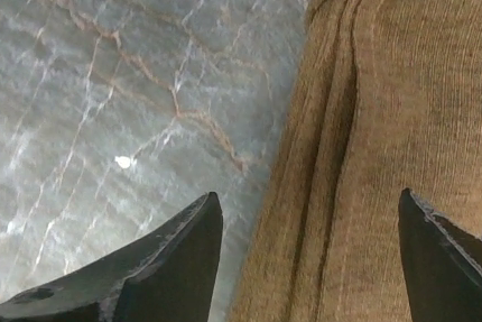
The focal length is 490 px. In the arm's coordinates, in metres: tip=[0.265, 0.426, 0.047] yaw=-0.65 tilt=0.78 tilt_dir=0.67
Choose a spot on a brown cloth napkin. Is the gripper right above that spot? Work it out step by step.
Brown cloth napkin: pixel (434, 1)
Going straight down, the gripper lands at: (293, 187)
Error right in the image ≈ 0.047 m
Error up in the image ≈ 0.065 m
Image right, in the arm's axes = (cos(yaw), sin(yaw)) = (cos(-0.65), sin(-0.65)) = (0.796, -0.605)
Image up, in the arm's axes = (-sin(yaw), cos(yaw)) = (0.605, 0.796)
Move = error right × image right + error up × image up = 0.047 × (0.796, -0.605) + 0.065 × (0.605, 0.796) = (0.077, 0.023) m
Goal = tip + move = (0.265, 0.426) + (0.077, 0.023) = (0.342, 0.449) m
Distance to move = √(0.077² + 0.023²) = 0.080 m
Lined up (within 0.02 m)? 0.080 ≥ 0.02, so no
